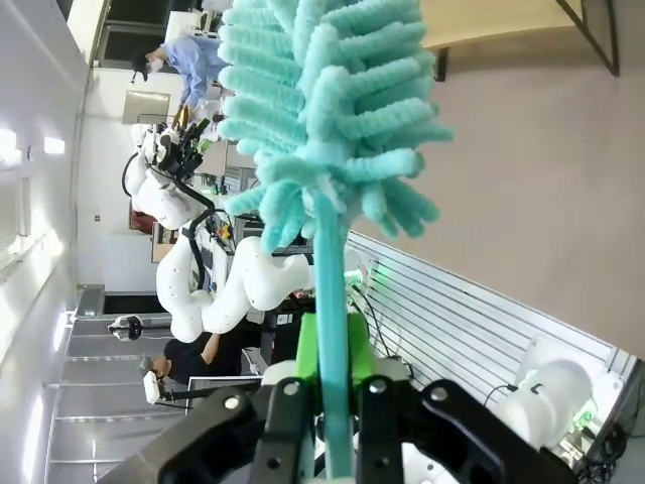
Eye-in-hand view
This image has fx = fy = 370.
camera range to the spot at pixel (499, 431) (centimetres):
8
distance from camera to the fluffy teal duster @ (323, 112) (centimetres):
10
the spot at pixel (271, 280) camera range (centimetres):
102
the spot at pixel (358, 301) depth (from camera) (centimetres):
118
